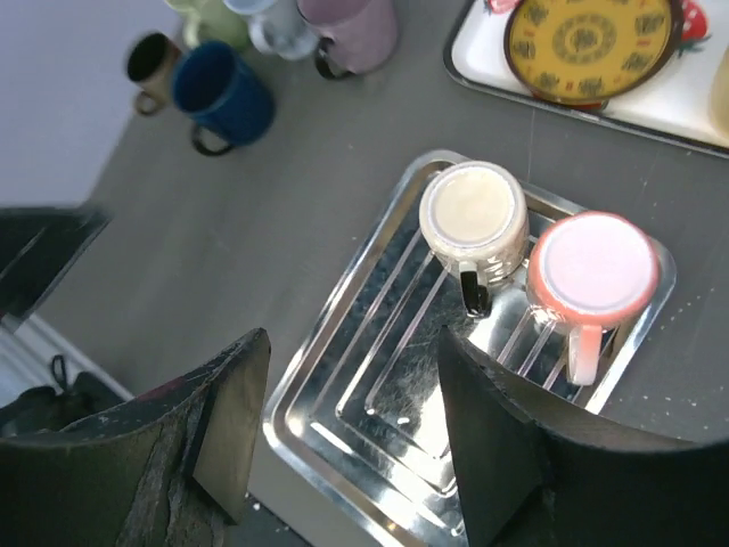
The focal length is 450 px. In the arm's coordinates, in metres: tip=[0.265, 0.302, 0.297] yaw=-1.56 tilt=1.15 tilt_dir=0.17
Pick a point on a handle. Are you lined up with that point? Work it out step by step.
Handle: at (586, 339)
Spot straight below the gripper: (460, 371)
Offset right in the image ~ 0.099 m
Offset up in the image ~ 0.018 m
Image right, in the arm's axes = (cos(yaw), sin(yaw)) = (cos(-1.56), sin(-1.56)) = (0.011, -1.000)
Image up, in the arm's axes = (-sin(yaw), cos(yaw)) = (1.000, 0.011)
Move = offset right * image right + offset up * image up = 0.099 * (0.011, -1.000) + 0.018 * (1.000, 0.011) = (0.019, -0.099) m
New position = tip + move = (0.265, 0.302) + (0.019, -0.099) = (0.284, 0.203) m
Distance to move = sqrt(0.019**2 + (-0.099)**2) = 0.101 m
Lined up (within 0.02 m)? 0.101 >= 0.02, so no
